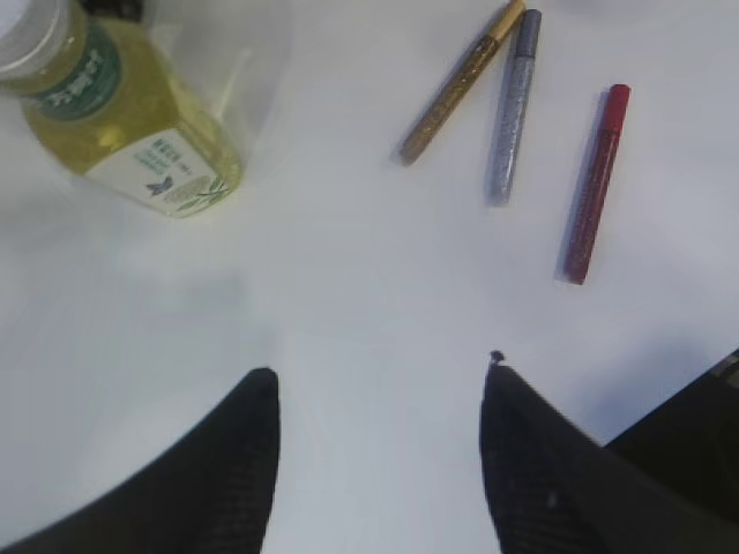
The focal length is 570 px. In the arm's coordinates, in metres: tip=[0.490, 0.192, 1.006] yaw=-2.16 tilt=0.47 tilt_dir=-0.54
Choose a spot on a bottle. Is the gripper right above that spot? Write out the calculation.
Bottle: at (106, 106)
Spot straight below the gripper: (386, 346)
Gap right in the image ≈ -0.110 m
Gap up in the image ≈ 0.101 m
Image right, in the arm's axes = (cos(yaw), sin(yaw)) = (cos(-2.16), sin(-2.16)) = (-0.556, -0.831)
Image up, in the arm's axes = (-sin(yaw), cos(yaw)) = (0.831, -0.556)
Move = gap right · image right + gap up · image up = -0.110 · (-0.556, -0.831) + 0.101 · (0.831, -0.556) = (0.145, 0.035) m
Target = tip + move = (0.490, 0.192) + (0.145, 0.035) = (0.635, 0.227) m
Length of the move = √(0.145² + 0.035²) = 0.149 m
Lined up (within 0.02 m)? 0.149 ≥ 0.02, so no
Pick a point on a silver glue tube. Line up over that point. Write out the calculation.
Silver glue tube: at (522, 72)
Spot straight below the gripper: (386, 346)
Gap right in the image ≈ 0.087 m
Gap up in the image ≈ 0.177 m
Image right, in the arm's axes = (cos(yaw), sin(yaw)) = (cos(-2.16), sin(-2.16)) = (-0.556, -0.831)
Image up, in the arm's axes = (-sin(yaw), cos(yaw)) = (0.831, -0.556)
Move = gap right · image right + gap up · image up = 0.087 · (-0.556, -0.831) + 0.177 · (0.831, -0.556) = (0.099, -0.171) m
Target = tip + move = (0.490, 0.192) + (0.099, -0.171) = (0.589, 0.021) m
Length of the move = √(0.099² + (-0.171)²) = 0.198 m
Lined up already (within 0.02 m)? 0.198 ≥ 0.02, so no
